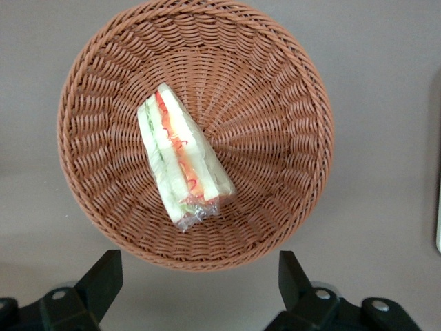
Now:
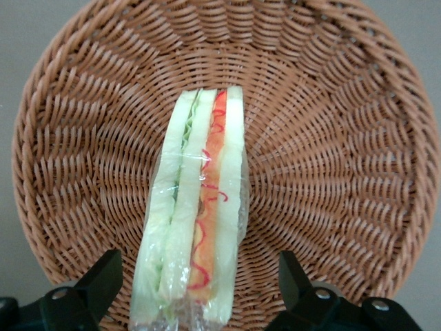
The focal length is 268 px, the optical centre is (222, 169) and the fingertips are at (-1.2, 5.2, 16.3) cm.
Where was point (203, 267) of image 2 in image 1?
[192, 178]
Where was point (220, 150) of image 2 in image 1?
[170, 121]
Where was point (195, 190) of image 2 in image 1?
[170, 150]
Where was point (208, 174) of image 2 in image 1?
[172, 137]
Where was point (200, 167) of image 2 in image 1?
[166, 137]
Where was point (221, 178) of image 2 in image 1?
[179, 134]
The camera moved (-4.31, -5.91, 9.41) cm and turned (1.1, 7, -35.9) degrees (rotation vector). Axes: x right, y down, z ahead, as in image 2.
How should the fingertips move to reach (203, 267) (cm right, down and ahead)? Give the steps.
In image 1: (192, 178)
Lens distortion: small
Without the rotation = (192, 178) rotated by (-1.1, -7, 35.9) degrees = (159, 153)
Parallax in y = 153 - 267 = -114 px
Pixels from centre = 153 - 169 = -16 px
Depth = (focal length * move down - pixels from centre * move ahead) / parallax = (268 * (-5.91) - (-16) * 9.41) / (-114) = (-1583.88 - (-150.56)) / (-114) = -1433.32 / (-114) = 12.6 cm
Right of the camera = (x - centre x) * depth / focal length = (203 - 222) * 12.6 / 268 = -0.9 cm
Down from the camera = (y - centre y) * depth / focal length = (267 - 169) * 12.6 / 268 = 4.6 cm
From the fingertips = (right, down, depth) - fingertips = (-0.9, 4.6, 12.6) - (-1.2, 5.2, 16.3) = (0.3, -0.6, -3.7) cm
Between the fingers? maybe
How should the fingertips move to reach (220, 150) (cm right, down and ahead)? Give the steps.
In image 1: (170, 121)
Lens distortion: small
Without the rotation = (170, 121) rotated by (-1.1, -7, 35.9) degrees = (175, 93)
Parallax in y = 93 - 150 = -57 px
Pixels from centre = 93 - 169 = -76 px
Depth = (focal length * move down - pixels from centre * move ahead) / parallax = (268 * (-5.91) - (-76) * 9.41) / (-57) = (-1583.88 - (-715.16)) / (-57) = -868.72 / (-57) = 15.2 cm
Right of the camera = (x - centre x) * depth / focal length = (220 - 222) * 15.2 / 268 = -0.1 cm
Down from the camera = (y - centre y) * depth / focal length = (150 - 169) * 15.2 / 268 = -1.1 cm
From the fingertips = (right, down, depth) - fingertips = (-0.1, -1.1, 15.2) - (-1.2, 5.2, 16.3) = (1.1, -6.3, -1.1) cm
Between the fingers? no
